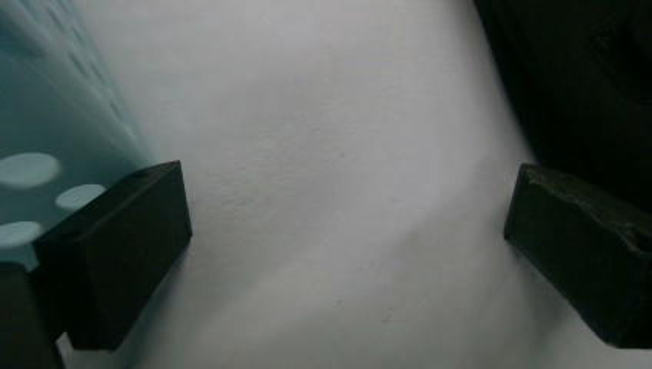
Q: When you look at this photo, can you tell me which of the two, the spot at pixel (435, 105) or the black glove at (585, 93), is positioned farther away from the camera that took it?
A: spot at pixel (435, 105)
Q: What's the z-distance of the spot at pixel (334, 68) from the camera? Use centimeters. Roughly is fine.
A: 12
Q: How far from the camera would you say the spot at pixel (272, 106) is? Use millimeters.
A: 115
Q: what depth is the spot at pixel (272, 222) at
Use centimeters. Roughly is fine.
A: 10
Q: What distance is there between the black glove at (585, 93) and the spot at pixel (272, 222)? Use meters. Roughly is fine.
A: 0.09
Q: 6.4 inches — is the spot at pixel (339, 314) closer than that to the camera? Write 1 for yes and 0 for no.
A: 1
